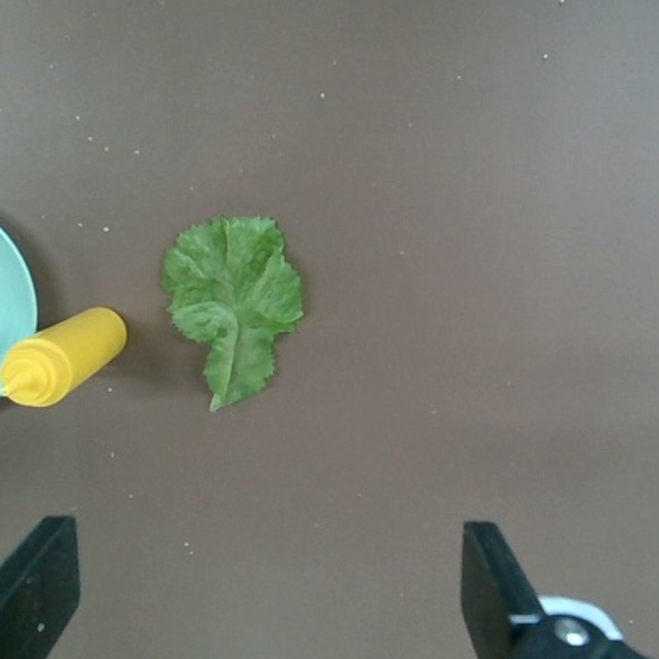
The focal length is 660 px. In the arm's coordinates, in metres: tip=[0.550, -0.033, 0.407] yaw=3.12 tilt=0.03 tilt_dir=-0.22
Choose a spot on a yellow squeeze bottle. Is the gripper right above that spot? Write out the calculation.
Yellow squeeze bottle: pixel (65, 358)
Going straight down, the gripper lands at: (314, 314)
Offset right in the picture ≈ -0.165 m
Offset up in the picture ≈ -0.010 m
Picture right, in the arm's axes = (cos(yaw), sin(yaw)) = (cos(3.12), sin(3.12)) = (-1.000, 0.022)
Picture up, in the arm's axes = (-sin(yaw), cos(yaw)) = (-0.022, -1.000)
Move = offset right × picture right + offset up × picture up = -0.165 × (-1.000, 0.022) + (-0.010) × (-0.022, -1.000) = (0.165, 0.006) m
New position = tip + move = (0.550, -0.033) + (0.165, 0.006) = (0.715, -0.027) m
Length of the move = √(0.165² + 0.006²) = 0.165 m
Lined up (within 0.02 m)? 0.165 ≥ 0.02, so no
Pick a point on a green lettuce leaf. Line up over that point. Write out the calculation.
Green lettuce leaf: pixel (231, 299)
Going straight down, the gripper lands at: (314, 314)
Offset right in the picture ≈ -0.070 m
Offset up in the picture ≈ 0.015 m
Picture right, in the arm's axes = (cos(yaw), sin(yaw)) = (cos(3.12), sin(3.12)) = (-1.000, 0.022)
Picture up, in the arm's axes = (-sin(yaw), cos(yaw)) = (-0.022, -1.000)
Move = offset right × picture right + offset up × picture up = -0.070 × (-1.000, 0.022) + 0.015 × (-0.022, -1.000) = (0.070, -0.017) m
New position = tip + move = (0.550, -0.033) + (0.070, -0.017) = (0.620, -0.050) m
Length of the move = √(0.070² + (-0.017)²) = 0.072 m
Lined up before moving (within 0.02 m)? 0.072 ≥ 0.02, so no
